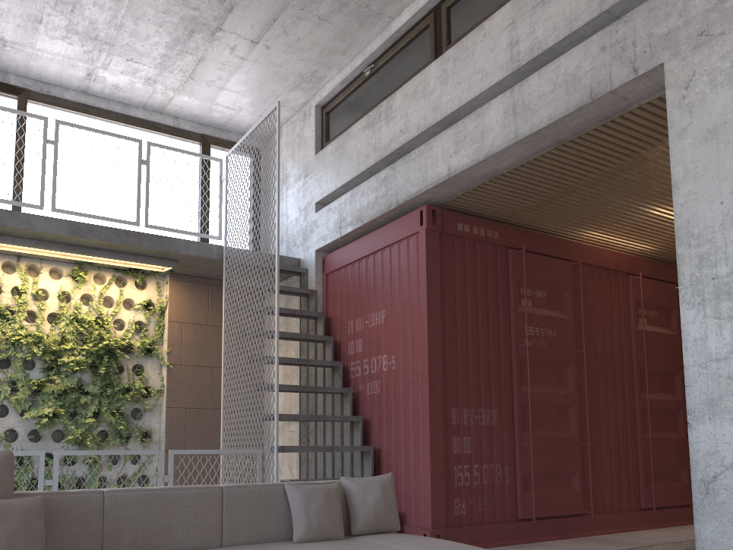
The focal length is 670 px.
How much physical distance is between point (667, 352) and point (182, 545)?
20.8 feet

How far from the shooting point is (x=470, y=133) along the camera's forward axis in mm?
5631

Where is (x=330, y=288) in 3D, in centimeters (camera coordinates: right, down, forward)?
(-40, 15, 750)

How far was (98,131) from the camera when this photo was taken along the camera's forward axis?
7010mm

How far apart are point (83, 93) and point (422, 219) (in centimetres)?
440

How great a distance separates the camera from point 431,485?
554cm

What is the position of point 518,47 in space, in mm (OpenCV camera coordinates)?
(1136, -1679, 5302)

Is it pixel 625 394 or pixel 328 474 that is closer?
pixel 328 474

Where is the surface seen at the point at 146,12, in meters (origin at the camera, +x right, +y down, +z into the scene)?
(-2.08, -2.45, 6.73)

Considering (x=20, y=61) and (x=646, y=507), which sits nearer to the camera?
(x=646, y=507)

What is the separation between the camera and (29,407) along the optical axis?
704 cm

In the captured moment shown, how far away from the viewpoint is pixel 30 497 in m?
3.01

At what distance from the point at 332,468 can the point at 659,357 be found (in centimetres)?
400

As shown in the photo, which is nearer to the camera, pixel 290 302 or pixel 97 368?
pixel 97 368

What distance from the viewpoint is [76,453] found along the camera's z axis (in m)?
5.02

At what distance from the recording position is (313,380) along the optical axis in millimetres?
7336

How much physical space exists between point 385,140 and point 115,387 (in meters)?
3.98

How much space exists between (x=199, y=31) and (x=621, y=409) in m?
5.88

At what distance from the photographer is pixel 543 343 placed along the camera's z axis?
262 inches

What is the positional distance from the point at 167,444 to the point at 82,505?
4.43 meters

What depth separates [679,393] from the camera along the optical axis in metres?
7.77

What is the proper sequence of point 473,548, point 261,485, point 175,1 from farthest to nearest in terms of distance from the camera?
point 175,1 > point 261,485 > point 473,548

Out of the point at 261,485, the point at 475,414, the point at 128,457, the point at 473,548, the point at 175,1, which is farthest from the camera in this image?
the point at 128,457
